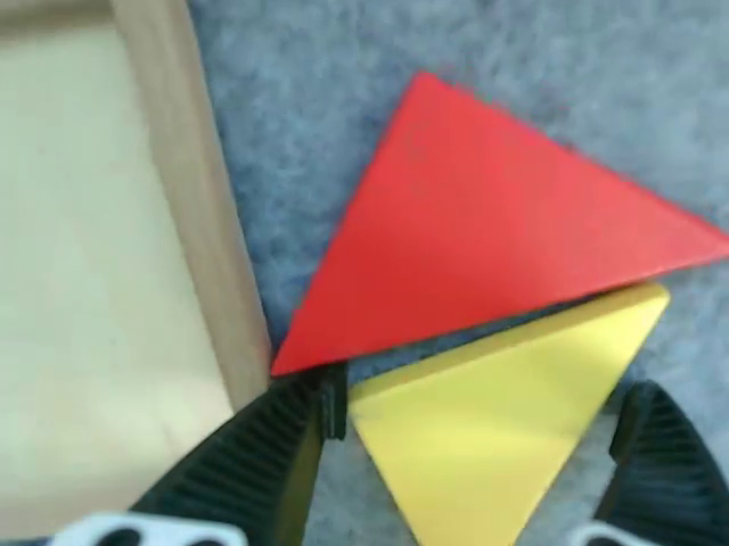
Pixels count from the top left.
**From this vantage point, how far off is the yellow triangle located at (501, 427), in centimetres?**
~11.2 centimetres

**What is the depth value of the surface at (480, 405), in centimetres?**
~11.1 centimetres

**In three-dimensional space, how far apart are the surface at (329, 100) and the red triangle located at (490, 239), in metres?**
~0.041 metres

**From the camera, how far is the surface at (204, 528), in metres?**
~0.073 metres

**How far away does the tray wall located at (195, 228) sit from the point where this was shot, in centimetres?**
~10.0 centimetres

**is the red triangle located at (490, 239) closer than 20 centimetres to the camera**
yes

